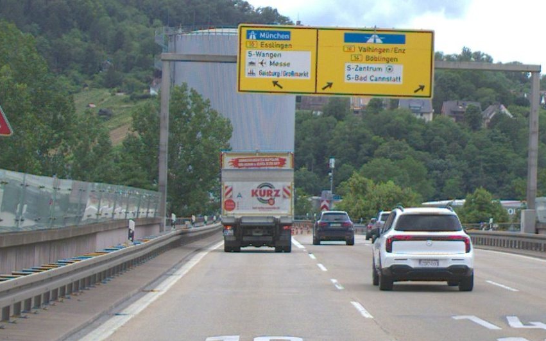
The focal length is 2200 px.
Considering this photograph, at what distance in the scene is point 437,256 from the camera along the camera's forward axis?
42383mm

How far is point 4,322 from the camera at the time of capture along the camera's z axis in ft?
84.8

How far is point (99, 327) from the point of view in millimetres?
28566

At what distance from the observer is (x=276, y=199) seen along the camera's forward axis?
75.9 meters
